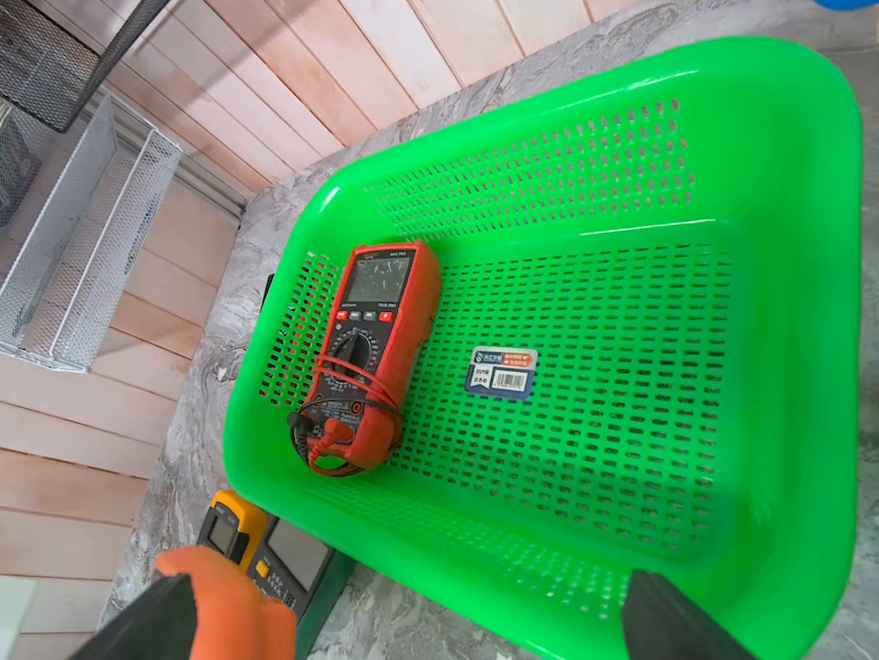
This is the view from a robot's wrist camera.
<question>As the wrist camera sees it, which direction, right or left, brings the gripper toward contact with the red multimeter?</question>
<answer>Left</answer>
<question>Hand placement for shoving the red multimeter away from the gripper: left or right side of it, from the camera's view?</question>
<answer>Right</answer>
